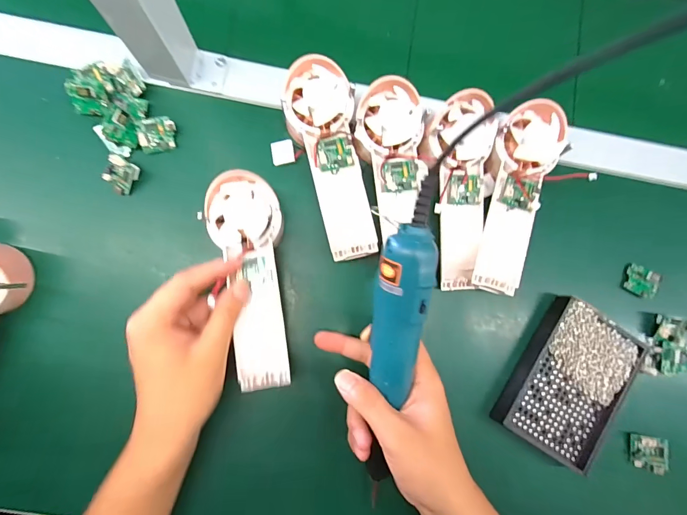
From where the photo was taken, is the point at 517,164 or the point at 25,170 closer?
the point at 517,164

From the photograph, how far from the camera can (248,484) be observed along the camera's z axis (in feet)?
1.057

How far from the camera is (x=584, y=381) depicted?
34.0 centimetres

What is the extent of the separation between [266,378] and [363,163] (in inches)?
8.69

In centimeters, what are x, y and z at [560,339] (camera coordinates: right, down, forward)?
(20.5, 7.7, 34.1)

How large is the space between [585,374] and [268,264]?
1.020ft

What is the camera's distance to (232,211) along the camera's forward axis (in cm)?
30.8

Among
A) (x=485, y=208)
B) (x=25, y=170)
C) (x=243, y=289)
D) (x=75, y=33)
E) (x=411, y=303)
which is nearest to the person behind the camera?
(x=411, y=303)

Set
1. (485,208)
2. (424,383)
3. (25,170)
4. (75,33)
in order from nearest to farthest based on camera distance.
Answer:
1. (424,383)
2. (485,208)
3. (75,33)
4. (25,170)

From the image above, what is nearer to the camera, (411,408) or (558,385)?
(411,408)

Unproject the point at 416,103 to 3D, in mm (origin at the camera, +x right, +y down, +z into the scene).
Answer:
(65, -138, 324)

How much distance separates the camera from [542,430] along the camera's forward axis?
336mm

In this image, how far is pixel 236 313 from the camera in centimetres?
29.3

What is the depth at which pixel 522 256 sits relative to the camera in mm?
331

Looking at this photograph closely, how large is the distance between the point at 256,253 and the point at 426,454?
0.202 meters

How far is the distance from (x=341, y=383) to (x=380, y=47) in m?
0.654

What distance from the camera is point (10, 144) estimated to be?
591 millimetres

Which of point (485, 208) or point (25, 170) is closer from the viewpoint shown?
point (485, 208)

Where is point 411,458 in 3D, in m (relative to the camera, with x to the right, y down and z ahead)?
(0.047, 0.138, 0.249)

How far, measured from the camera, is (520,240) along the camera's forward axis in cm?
33.5

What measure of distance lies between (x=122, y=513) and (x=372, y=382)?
19.0 centimetres

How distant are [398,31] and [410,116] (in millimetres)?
471

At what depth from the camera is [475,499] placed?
0.259 meters
